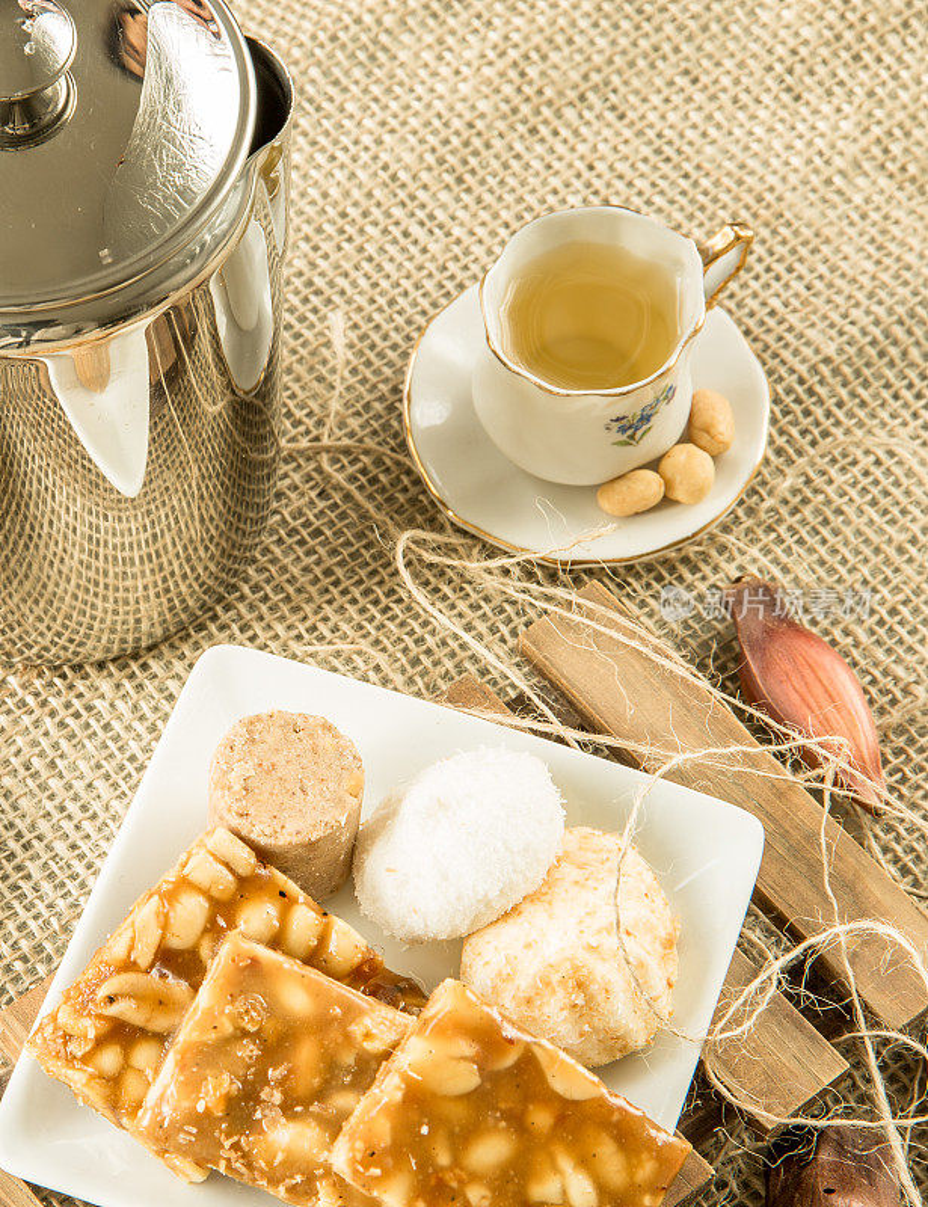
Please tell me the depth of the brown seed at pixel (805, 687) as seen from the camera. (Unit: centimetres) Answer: Looks like 55.8 centimetres.
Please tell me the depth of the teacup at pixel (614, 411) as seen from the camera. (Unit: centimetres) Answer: Looks like 53.5 centimetres.
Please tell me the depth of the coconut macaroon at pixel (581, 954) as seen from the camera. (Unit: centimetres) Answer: Looks like 47.2 centimetres.
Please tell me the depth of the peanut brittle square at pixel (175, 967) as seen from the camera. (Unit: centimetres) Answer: Looks like 46.8 centimetres.
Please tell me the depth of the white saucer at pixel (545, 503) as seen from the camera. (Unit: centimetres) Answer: Looks like 57.1 centimetres.
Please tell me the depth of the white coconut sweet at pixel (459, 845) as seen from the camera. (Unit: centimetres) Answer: Looks like 48.0 centimetres.
